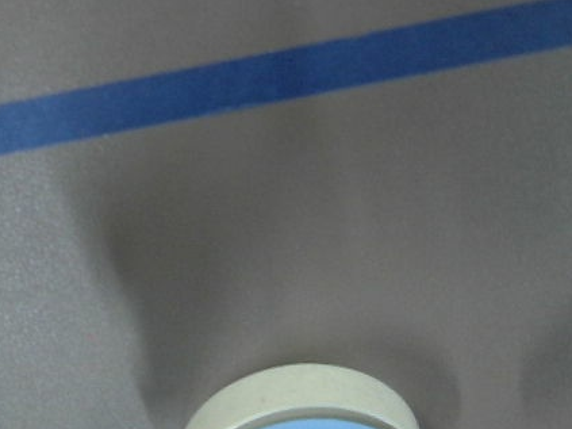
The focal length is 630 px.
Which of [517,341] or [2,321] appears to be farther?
[517,341]

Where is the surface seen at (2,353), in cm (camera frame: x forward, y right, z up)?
(15.8, -7.3, -3.6)

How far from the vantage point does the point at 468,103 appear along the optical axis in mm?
140

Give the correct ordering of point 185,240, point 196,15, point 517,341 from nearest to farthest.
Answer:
1. point 196,15
2. point 185,240
3. point 517,341

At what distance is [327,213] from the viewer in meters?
0.149

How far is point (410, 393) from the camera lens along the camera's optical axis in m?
0.180

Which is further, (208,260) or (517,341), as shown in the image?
(517,341)

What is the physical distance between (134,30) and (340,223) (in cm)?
6.4

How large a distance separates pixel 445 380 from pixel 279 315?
0.174 feet

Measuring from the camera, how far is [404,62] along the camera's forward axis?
0.439 feet

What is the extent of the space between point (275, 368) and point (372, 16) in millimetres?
93

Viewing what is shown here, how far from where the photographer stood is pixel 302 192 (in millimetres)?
146

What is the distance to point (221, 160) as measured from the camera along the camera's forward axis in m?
0.140

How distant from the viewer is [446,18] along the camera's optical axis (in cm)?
13.1

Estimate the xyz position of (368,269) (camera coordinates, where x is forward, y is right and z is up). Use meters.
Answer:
(0.158, 0.020, -0.014)

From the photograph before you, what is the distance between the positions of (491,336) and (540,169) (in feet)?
0.161

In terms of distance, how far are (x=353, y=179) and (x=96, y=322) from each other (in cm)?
7.3

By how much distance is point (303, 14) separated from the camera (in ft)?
0.416

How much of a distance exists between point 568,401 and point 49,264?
15.0 centimetres

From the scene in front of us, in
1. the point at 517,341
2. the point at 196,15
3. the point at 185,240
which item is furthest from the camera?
the point at 517,341

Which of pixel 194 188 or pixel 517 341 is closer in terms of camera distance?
pixel 194 188

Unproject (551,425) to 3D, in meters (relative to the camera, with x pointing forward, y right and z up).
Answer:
(0.191, 0.078, -0.062)

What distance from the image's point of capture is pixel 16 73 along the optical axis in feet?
0.412
